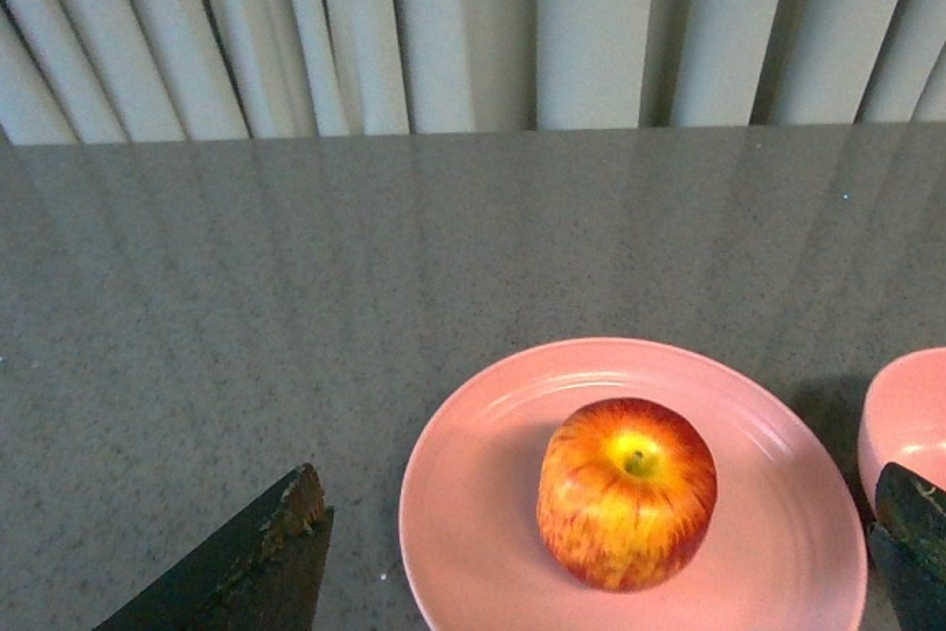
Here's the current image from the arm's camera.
Prompt: The plate or the apple: which one is nearer the camera?
1. the apple
2. the plate
Response: 1. the apple

Prompt: Can the hand, opened 4.3 inches, get around the apple?
1. No
2. Yes
Response: 2. Yes

Prompt: How distant is the plate at (x=479, y=574) from the apple at (x=628, y=491)?
1. 1.7 inches
2. 3.3 inches
Response: 2. 3.3 inches

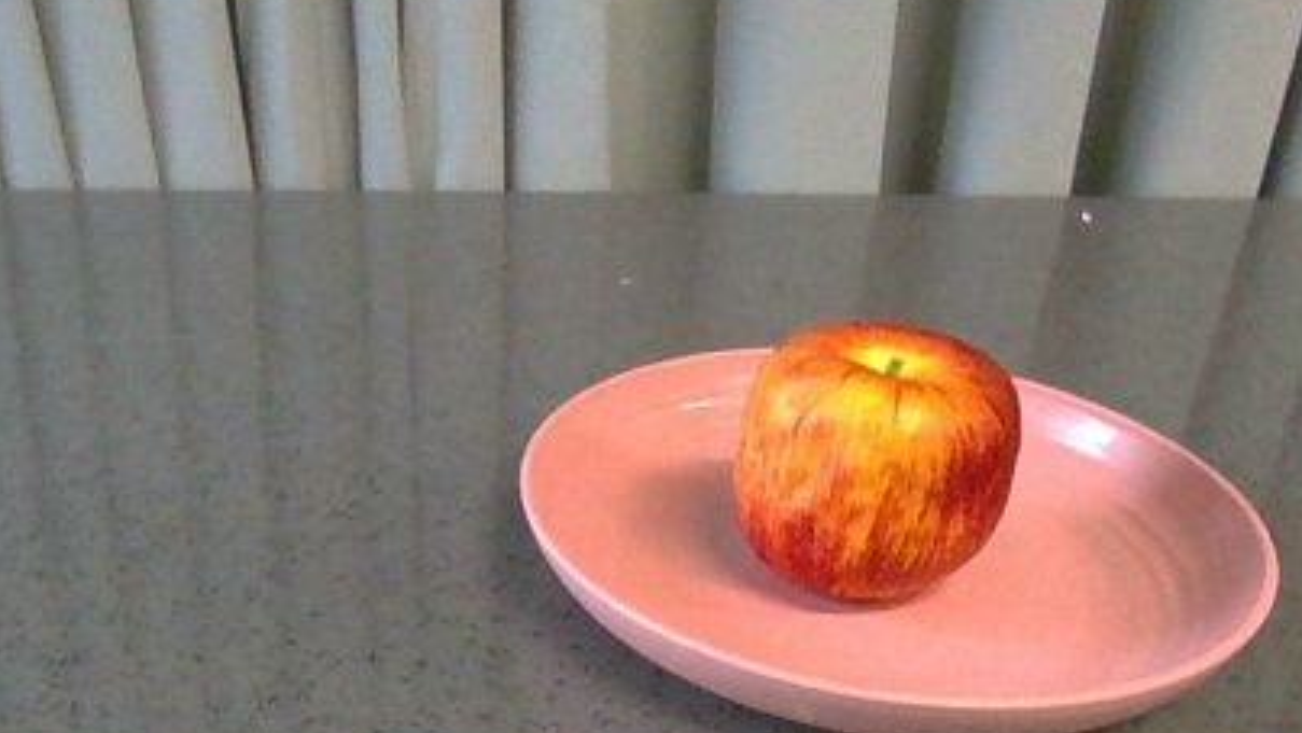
Prompt: How distant is the apple at (x=877, y=460) from the plate at (x=1142, y=573)?
1. 11.8 inches
2. 2.3 inches
3. 4.0 inches
4. 6.8 inches
Response: 3. 4.0 inches

